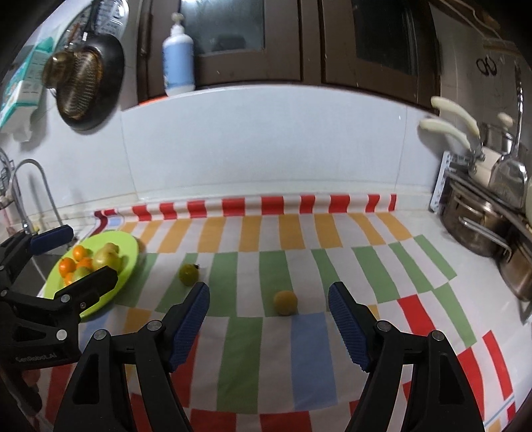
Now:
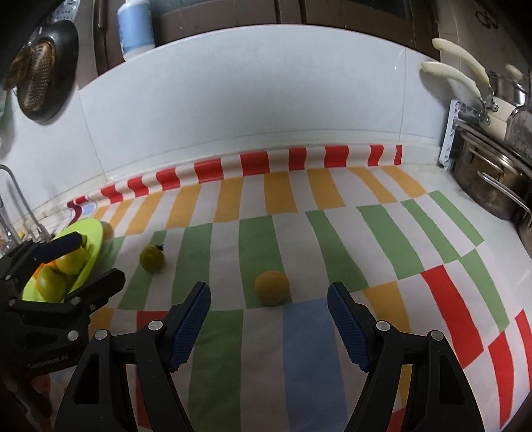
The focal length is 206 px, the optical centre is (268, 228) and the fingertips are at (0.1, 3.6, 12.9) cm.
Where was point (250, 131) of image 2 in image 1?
[271, 177]
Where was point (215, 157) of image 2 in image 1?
[240, 196]
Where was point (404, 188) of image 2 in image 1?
[393, 232]
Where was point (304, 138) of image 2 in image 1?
[314, 187]
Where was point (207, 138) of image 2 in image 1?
[234, 178]
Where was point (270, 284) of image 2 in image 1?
[285, 299]
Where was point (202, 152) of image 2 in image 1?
[229, 190]
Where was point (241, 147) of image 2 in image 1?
[262, 190]
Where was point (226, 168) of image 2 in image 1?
[248, 207]
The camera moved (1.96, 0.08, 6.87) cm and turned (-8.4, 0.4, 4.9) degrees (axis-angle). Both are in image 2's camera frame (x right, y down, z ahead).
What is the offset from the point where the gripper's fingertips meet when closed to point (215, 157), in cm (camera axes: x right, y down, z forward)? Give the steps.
Same point in image 1: (240, 196)
Lens distortion: too large to triangulate
Depth ≈ 30.3 cm
Right of the camera ≈ -8.4 cm
Down from the camera ≈ -11.4 cm
From the fingertips = (right, down, depth) - fingertips = (-8.4, -11.4, 30.3) - (0.1, 3.6, 12.9) = (-8.5, -15.0, 17.4) cm
Would the fingertips close on that exact spot? no
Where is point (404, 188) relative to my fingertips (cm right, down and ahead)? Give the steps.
Same point in image 1: (393, 232)
Lens distortion: too large to triangulate
Depth ≈ 26.5 cm
Right of the camera ≈ 21.1 cm
Down from the camera ≈ -6.3 cm
From the fingertips = (right, down, depth) - fingertips = (21.1, -6.3, 26.5) - (0.1, 3.6, 12.9) = (21.0, -9.9, 13.6) cm
Would the fingertips close on that exact spot? no
